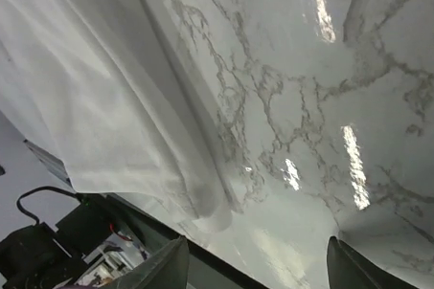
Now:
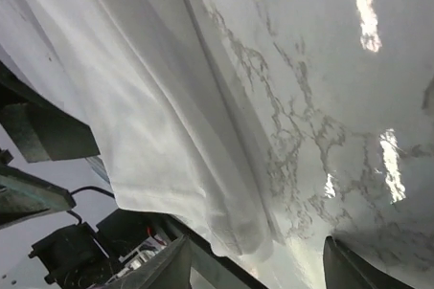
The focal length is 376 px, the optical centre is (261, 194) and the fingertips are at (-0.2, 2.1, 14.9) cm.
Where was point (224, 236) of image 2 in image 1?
[180, 200]
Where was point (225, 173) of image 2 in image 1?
[177, 137]
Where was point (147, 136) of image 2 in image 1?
[98, 113]
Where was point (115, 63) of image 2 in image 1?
[59, 37]
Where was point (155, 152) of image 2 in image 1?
[108, 129]
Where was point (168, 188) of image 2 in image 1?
[124, 166]
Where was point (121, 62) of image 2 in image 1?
[66, 35]
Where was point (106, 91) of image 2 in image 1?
[54, 70]
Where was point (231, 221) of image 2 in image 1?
[185, 185]
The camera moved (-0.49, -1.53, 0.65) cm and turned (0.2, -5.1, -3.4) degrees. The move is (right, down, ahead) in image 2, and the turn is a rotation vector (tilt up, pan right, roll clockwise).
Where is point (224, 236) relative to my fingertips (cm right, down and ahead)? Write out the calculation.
Match in image 1: (180, 200)
Lens distortion: small
Corrected for the turn = (180, 200) rotated by (-0.2, 5.1, 3.4) degrees = (214, 197)
Parallax in y = 197 - 236 = -39 px
Pixels from centre = 197 - 194 = 3 px
Depth = (focal length * move down - pixels from centre * move ahead) / parallax = (376 * (-1.53) - 3 * 0.65) / (-39) = (-575.28 - 1.95) / (-39) = -577.23 / (-39) = 14.8 cm
Right of the camera = (x - centre x) * depth / focal length = (224 - 261) * 14.8 / 376 = -1.5 cm
Down from the camera = (y - centre y) * depth / focal length = (236 - 194) * 14.8 / 376 = 1.7 cm
From the fingertips = (right, down, depth) - fingertips = (-1.5, 1.7, 14.8) - (-0.2, 2.1, 14.9) = (-1.3, -0.4, -0.1) cm
If I closed now, would that point be between the fingertips? yes
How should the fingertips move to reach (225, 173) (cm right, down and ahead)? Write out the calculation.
Match in image 1: (177, 137)
Lens distortion: small
Corrected for the turn = (177, 137) rotated by (-0.2, 5.1, 3.4) degrees = (215, 135)
Parallax in y = 135 - 173 = -38 px
Pixels from centre = 135 - 194 = -59 px
Depth = (focal length * move down - pixels from centre * move ahead) / parallax = (376 * (-1.53) - (-59) * 0.65) / (-38) = (-575.28 - (-38.35)) / (-38) = -536.93 / (-38) = 14.1 cm
Right of the camera = (x - centre x) * depth / focal length = (225 - 261) * 14.1 / 376 = -1.3 cm
Down from the camera = (y - centre y) * depth / focal length = (173 - 194) * 14.1 / 376 = -0.8 cm
From the fingertips = (right, down, depth) - fingertips = (-1.3, -0.8, 14.1) - (-0.2, 2.1, 14.9) = (-1.1, -2.9, -0.8) cm
If I closed now, would that point be between the fingertips? no
